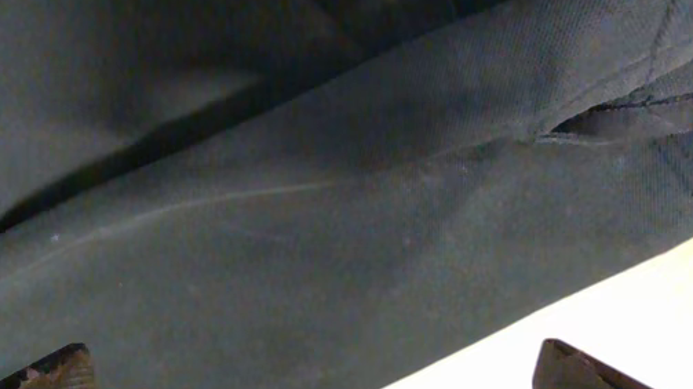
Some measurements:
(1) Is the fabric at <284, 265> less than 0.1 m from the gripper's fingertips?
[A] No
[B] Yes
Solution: [B] Yes
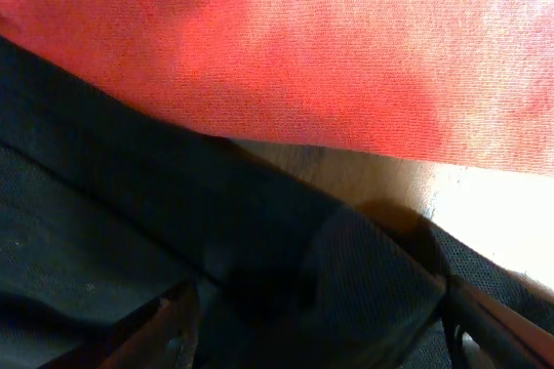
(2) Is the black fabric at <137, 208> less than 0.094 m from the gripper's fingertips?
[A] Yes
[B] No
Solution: [A] Yes
